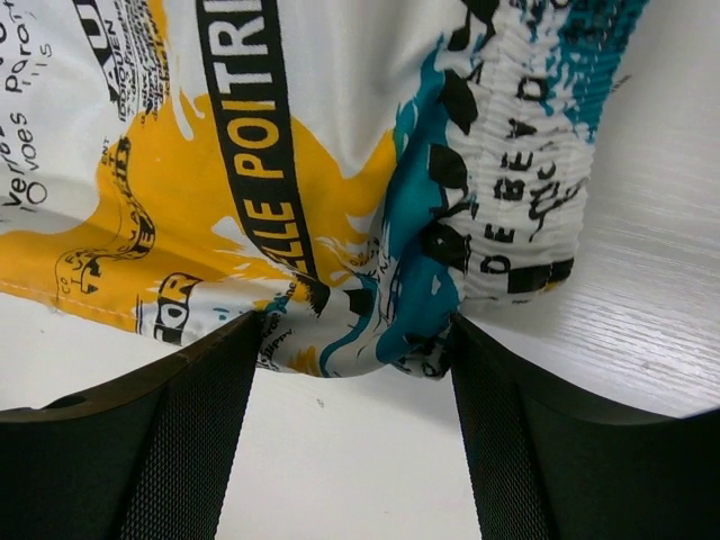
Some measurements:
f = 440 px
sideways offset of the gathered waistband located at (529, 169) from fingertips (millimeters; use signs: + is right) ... 43
